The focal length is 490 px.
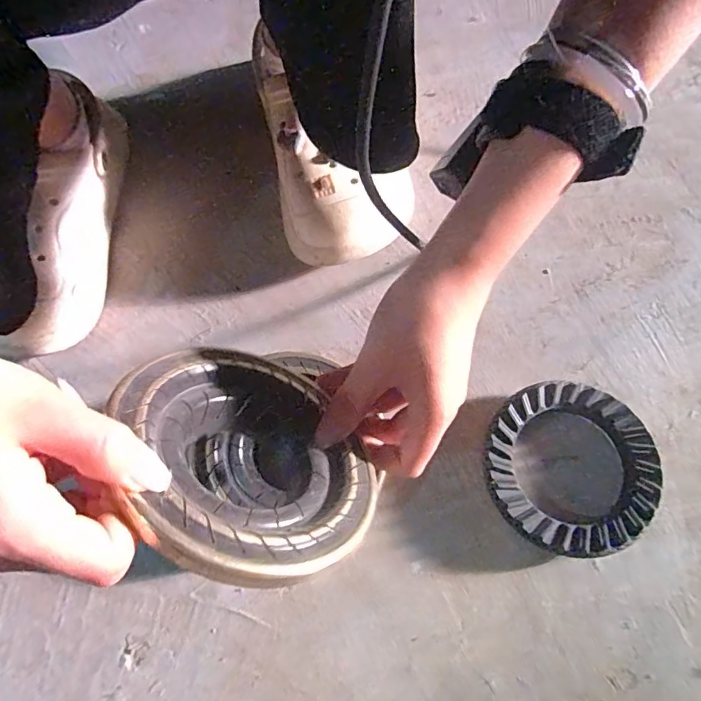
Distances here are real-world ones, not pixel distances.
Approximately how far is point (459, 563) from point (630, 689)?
0.123m

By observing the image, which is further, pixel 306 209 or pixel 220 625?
pixel 306 209

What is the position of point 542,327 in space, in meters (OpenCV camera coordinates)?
(0.150, -0.018, 0.385)

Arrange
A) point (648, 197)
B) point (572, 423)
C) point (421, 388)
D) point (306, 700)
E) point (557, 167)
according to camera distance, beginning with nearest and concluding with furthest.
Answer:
point (557, 167)
point (421, 388)
point (306, 700)
point (572, 423)
point (648, 197)

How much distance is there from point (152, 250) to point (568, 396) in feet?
1.164

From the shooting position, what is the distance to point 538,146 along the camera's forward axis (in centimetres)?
21.0

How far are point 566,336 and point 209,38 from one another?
467 mm

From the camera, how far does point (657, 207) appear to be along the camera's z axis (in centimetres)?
42.2

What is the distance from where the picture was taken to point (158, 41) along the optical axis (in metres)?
0.520

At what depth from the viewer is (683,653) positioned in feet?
1.020

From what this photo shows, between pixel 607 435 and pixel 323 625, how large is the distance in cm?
23.4

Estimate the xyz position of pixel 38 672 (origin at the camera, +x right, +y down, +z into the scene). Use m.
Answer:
(-0.200, 0.206, 0.316)

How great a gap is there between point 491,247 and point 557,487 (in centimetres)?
20.5

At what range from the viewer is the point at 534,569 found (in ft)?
1.076

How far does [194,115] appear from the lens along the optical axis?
0.476m

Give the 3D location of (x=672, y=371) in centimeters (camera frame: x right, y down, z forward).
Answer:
(24.2, 1.6, 37.1)

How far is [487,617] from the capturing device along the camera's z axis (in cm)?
32.2

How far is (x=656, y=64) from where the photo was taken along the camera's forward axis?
203mm

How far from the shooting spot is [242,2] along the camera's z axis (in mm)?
523

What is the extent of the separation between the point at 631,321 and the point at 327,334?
23.8cm

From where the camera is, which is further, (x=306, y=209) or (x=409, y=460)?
(x=306, y=209)

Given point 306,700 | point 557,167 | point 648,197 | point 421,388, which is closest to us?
point 557,167
